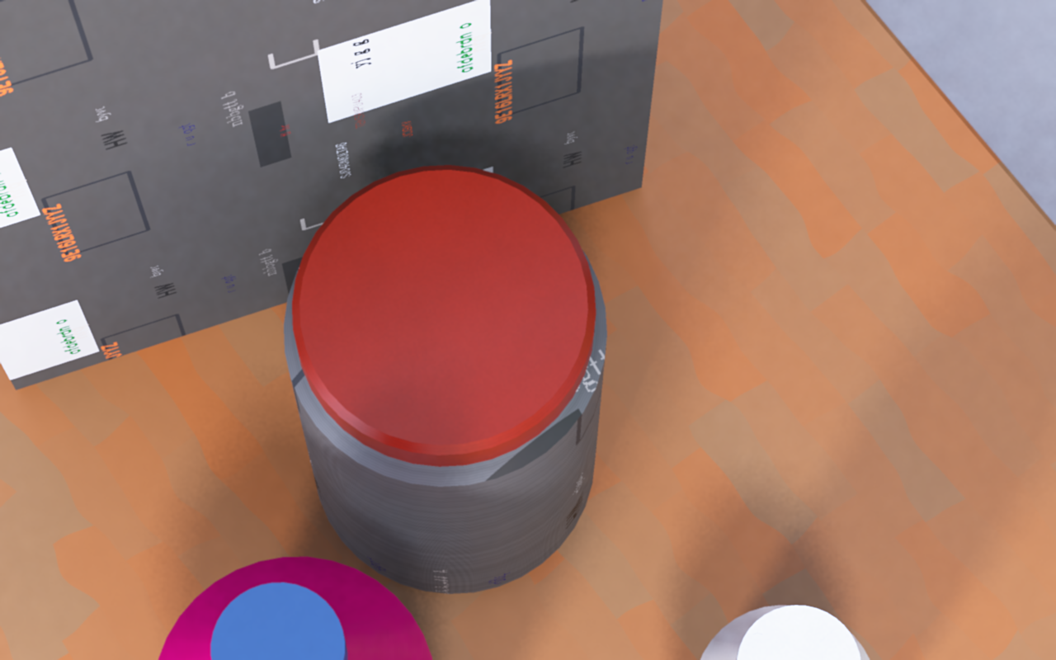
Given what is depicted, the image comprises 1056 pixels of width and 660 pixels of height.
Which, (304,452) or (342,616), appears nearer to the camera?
(342,616)

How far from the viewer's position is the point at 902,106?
3.134 ft

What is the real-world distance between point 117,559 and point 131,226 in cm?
12.3

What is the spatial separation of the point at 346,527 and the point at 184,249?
89 millimetres

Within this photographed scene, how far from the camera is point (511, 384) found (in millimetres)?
774

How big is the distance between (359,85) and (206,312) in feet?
0.474

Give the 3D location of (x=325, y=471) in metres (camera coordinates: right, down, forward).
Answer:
(-0.053, 0.037, 0.837)

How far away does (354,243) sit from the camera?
785 mm

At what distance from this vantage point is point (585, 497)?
89.9 centimetres

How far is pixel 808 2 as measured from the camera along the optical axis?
0.965 m

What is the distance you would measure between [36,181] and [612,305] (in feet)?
0.698

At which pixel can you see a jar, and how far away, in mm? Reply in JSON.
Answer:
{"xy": [448, 376], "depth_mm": 775}

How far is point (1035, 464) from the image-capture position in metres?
0.923

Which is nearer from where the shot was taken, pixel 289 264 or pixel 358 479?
pixel 358 479

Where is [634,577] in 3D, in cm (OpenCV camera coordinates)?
(3.0, 7.1, 91.3)

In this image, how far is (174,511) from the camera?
91.8 centimetres

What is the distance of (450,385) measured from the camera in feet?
2.540

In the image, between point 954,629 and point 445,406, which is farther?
point 954,629
